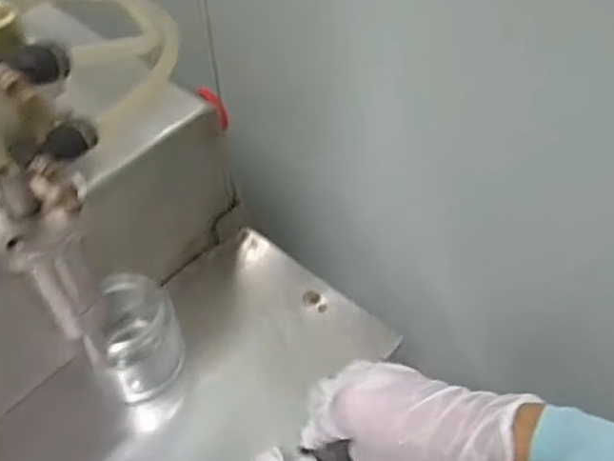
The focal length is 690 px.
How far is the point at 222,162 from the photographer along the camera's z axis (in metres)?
0.503

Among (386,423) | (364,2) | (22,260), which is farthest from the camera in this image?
(364,2)

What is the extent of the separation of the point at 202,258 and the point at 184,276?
20mm

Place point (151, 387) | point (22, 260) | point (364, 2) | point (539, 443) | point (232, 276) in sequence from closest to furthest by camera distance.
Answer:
1. point (22, 260)
2. point (539, 443)
3. point (151, 387)
4. point (232, 276)
5. point (364, 2)

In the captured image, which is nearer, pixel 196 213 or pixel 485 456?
pixel 485 456

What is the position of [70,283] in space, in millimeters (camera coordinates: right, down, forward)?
(-106, 24, 313)

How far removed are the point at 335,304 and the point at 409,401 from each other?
15.8 cm

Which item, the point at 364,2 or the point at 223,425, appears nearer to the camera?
the point at 223,425

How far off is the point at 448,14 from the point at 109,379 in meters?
0.384

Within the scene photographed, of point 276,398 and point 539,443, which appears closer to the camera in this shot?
point 539,443

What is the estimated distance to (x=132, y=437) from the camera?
0.486 metres

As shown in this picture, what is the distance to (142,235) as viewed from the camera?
0.485 metres

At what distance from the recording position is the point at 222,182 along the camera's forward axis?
0.518m

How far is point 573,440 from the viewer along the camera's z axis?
0.323m

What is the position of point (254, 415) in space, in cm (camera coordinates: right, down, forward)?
(-3.9, 13.8, 51.8)

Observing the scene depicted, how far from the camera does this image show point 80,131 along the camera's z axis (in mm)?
238

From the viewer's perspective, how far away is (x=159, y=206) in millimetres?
481

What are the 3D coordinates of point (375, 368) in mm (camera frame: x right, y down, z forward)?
(39, 79, 396)

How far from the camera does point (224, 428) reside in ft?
1.698

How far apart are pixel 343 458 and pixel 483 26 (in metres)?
0.352

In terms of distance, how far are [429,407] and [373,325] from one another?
0.486 ft

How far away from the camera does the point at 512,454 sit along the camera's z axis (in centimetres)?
32.4

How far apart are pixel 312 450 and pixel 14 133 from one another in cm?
26.3
